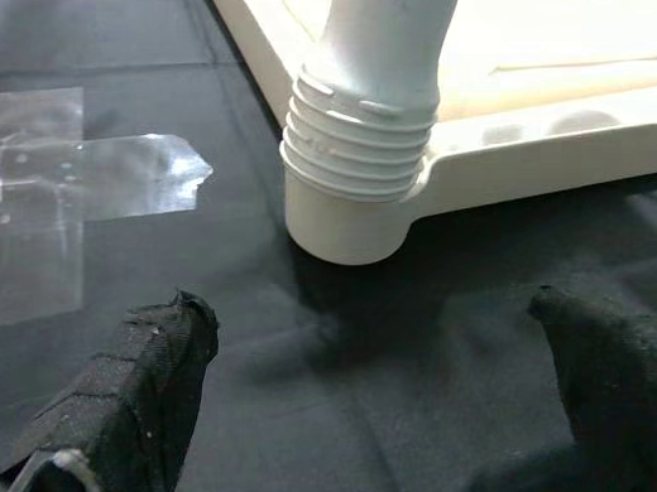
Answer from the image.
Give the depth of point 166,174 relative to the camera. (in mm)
222 millimeters, roughly.
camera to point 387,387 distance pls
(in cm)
Maybe 16.4 centimeters.
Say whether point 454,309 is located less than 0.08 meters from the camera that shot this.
no
